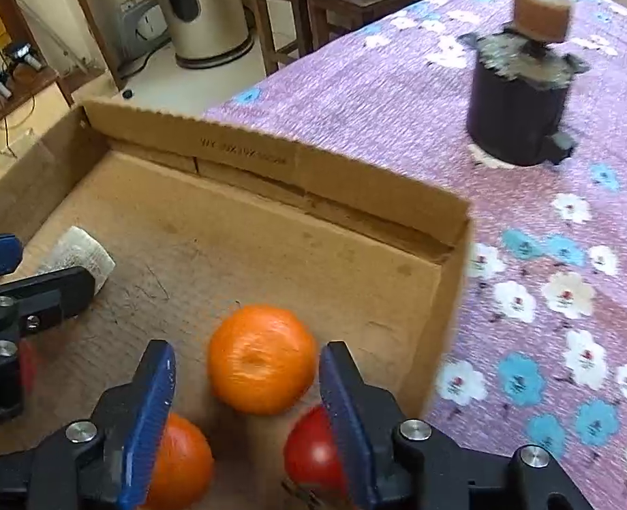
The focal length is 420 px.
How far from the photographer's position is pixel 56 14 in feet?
4.398

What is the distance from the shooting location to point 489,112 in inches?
7.92

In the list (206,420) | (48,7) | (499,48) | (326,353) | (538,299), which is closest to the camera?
(326,353)

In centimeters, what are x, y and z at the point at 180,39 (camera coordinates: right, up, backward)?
(-56.4, 96.7, -162.8)

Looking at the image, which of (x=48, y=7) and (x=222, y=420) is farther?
(x=48, y=7)

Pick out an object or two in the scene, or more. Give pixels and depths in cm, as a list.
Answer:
- tan spool [542,13]: 15.8 cm
- shallow cardboard box [370,191]: 16.1 cm

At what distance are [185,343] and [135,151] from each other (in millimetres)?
117

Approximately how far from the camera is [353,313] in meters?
0.162

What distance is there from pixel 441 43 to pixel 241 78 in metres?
1.526

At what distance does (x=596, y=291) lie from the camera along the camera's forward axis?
16.2cm

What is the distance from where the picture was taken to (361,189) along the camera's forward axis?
0.163 metres

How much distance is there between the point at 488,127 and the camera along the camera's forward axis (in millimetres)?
208

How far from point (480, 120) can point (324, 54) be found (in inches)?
4.92

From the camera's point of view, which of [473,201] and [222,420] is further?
[473,201]

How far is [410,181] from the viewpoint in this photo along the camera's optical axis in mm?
150

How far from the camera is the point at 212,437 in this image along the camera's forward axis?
0.445ft

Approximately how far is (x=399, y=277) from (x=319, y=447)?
8.1 centimetres

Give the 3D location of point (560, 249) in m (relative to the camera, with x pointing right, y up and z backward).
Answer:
(0.121, 0.002, -0.179)
